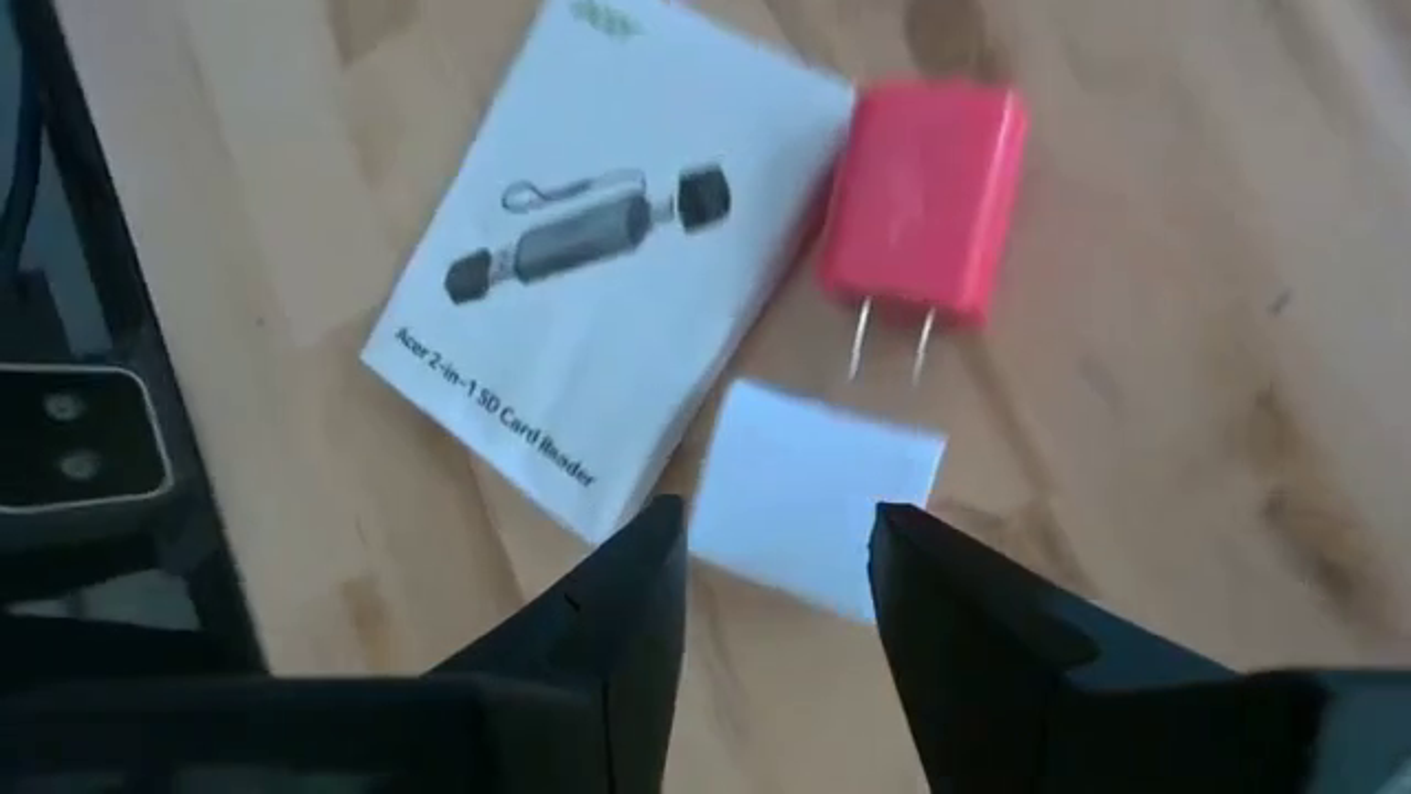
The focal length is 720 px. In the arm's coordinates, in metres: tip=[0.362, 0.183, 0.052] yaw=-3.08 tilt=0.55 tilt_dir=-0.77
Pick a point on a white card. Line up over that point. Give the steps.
White card: at (810, 462)
Where the gripper would land: (835, 500)
Offset right in the image ≈ -0.006 m
Offset up in the image ≈ 0.007 m
Image right, in the arm's axes = (cos(yaw), sin(yaw)) = (cos(-3.08), sin(-3.08)) = (-0.998, -0.062)
Image up, in the arm's axes = (-sin(yaw), cos(yaw)) = (0.062, -0.998)
Move = offset right × image right + offset up × image up = -0.006 × (-0.998, -0.062) + 0.007 × (0.062, -0.998) = (0.006, -0.007) m
Goal = tip + move = (0.362, 0.183) + (0.006, -0.007) = (0.368, 0.176) m
Distance to move = √(0.006² + (-0.007)²) = 0.009 m
Lined up before the move (within 0.02 m)? 0.009 < 0.02, so yes
